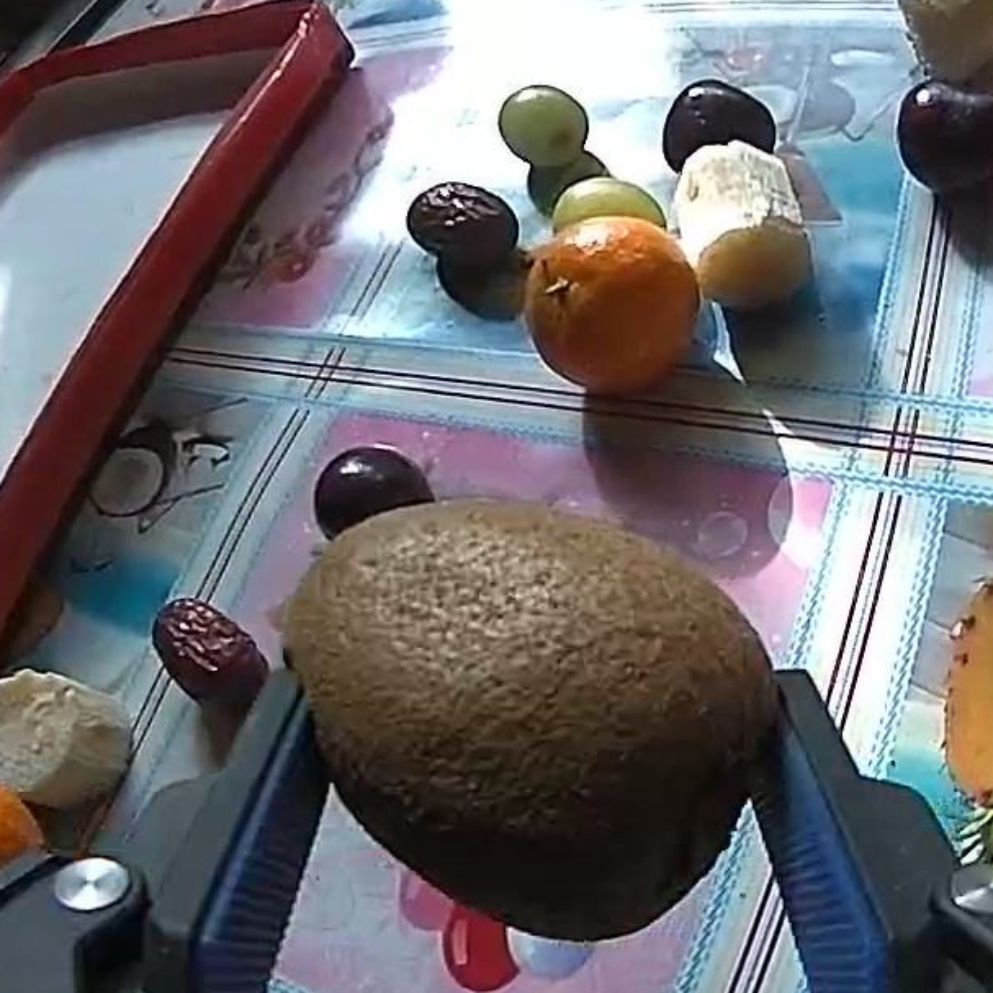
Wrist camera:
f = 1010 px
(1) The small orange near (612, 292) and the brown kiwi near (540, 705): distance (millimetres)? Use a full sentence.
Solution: The distance of the small orange near (612, 292) from the brown kiwi near (540, 705) is about 116 mm.
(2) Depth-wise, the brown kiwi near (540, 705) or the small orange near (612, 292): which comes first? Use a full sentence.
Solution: Of the two, the brown kiwi near (540, 705) and the small orange near (612, 292), the one nearest the camera is the brown kiwi.
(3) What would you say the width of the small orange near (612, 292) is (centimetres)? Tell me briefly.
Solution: For the small orange near (612, 292), the width is 3.5 cm.
